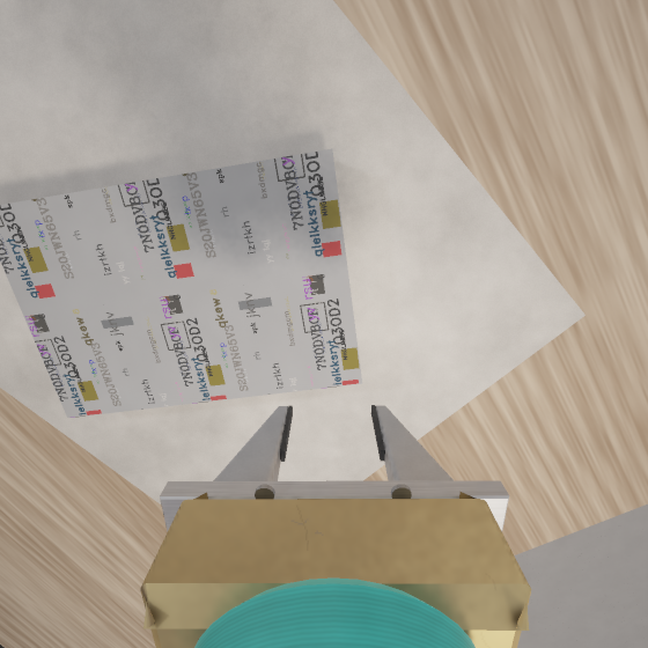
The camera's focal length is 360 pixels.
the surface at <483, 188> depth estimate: 9.5 inches.
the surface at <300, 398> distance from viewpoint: 11.7 inches.
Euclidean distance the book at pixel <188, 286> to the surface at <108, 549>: 12.0 inches.
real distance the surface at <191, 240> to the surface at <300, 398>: 5.9 inches.
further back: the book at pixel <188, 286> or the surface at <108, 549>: The surface at <108, 549>.
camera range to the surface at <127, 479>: 13.0 inches.
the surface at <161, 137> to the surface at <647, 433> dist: 17.2 inches.
